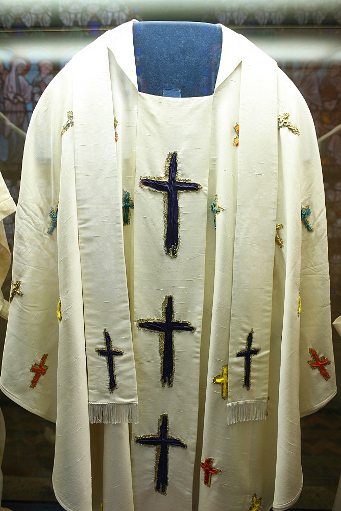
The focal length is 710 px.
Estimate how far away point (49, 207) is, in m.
1.905
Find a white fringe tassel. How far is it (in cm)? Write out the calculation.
Location: (113, 413)
Endpoints: (89, 413), (138, 413)
Size in pixels = 138 - 89 = 49 px
Actual size: about 12.5 cm
Depth = focal length * actual size / size in pixels = 710 * 12.5 / 49 = 181.1 cm
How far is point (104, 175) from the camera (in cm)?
179.8
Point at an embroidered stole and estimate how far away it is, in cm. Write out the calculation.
Location: (103, 246)
Endpoints: (88, 47), (113, 421)
Size in pixels = sqrt((113 - 88)^2 + (421 - 47)^2) = 375 px
Actual size: about 95.2 cm
Depth = focal length * actual size / size in pixels = 710 * 95.2 / 375 = 180.2 cm
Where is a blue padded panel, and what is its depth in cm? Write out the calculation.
Location: (176, 57)
Endpoints: (135, 53), (219, 61)
Size in pixels = sqrt((219 - 135)^2 + (61 - 53)^2) = 84 px
Actual size: about 22.3 cm
Depth = focal length * actual size / size in pixels = 710 * 22.3 / 84 = 188.5 cm
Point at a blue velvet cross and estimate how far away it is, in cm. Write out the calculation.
Location: (170, 200)
Endpoints: (169, 153), (172, 256)
Size in pixels = sqrt((172 - 169)^2 + (256 - 153)^2) = 103 px
Actual size: about 26.9 cm
Depth = focal length * actual size / size in pixels = 710 * 26.9 / 103 = 185.4 cm
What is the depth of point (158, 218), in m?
1.869
